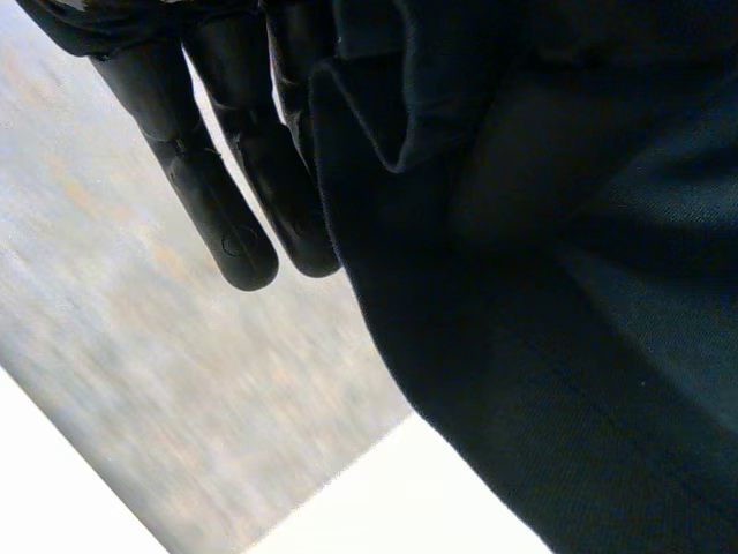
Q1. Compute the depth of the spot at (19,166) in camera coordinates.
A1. 624 millimeters

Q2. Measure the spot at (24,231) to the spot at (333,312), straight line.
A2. 454 millimeters

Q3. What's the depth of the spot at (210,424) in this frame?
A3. 693 millimeters

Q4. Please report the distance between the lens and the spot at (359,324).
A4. 736 millimeters

